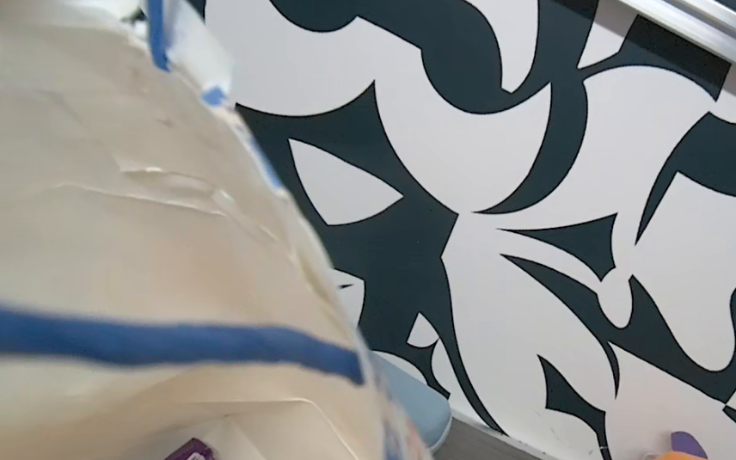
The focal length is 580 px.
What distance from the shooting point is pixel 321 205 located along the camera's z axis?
1.973 ft

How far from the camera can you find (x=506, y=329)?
576 millimetres

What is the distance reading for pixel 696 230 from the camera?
485 mm

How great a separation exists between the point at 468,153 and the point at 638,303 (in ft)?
0.709

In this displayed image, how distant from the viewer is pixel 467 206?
1.817 ft

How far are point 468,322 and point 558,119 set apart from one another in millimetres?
212

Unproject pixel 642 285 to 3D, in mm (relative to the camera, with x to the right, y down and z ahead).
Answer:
(267, 50, 517)

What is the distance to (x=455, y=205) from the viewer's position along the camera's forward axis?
0.558m

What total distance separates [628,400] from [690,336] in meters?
0.093

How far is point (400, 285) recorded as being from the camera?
1.971ft

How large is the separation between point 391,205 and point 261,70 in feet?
0.526

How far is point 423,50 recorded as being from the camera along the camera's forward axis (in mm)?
527

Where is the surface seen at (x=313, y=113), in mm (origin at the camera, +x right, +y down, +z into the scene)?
(-43, -98, 579)

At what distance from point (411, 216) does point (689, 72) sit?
0.280 m

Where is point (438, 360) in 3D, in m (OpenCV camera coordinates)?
(0.077, 0.132, 0.610)

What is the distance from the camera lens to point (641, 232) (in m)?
0.503

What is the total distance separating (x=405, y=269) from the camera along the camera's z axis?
0.594 m
